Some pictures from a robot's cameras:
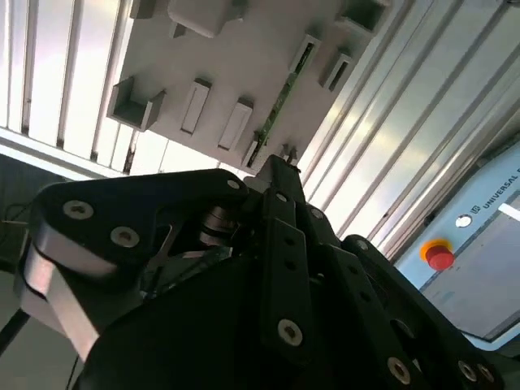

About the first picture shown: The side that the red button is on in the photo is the right.
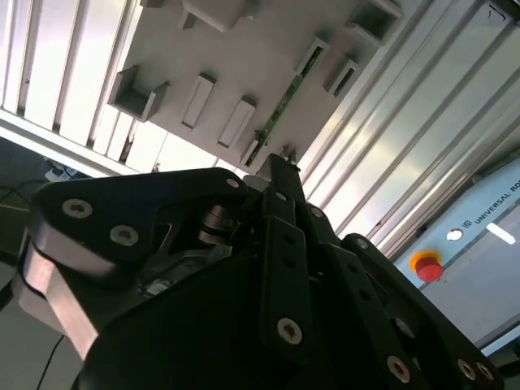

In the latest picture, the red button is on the right.
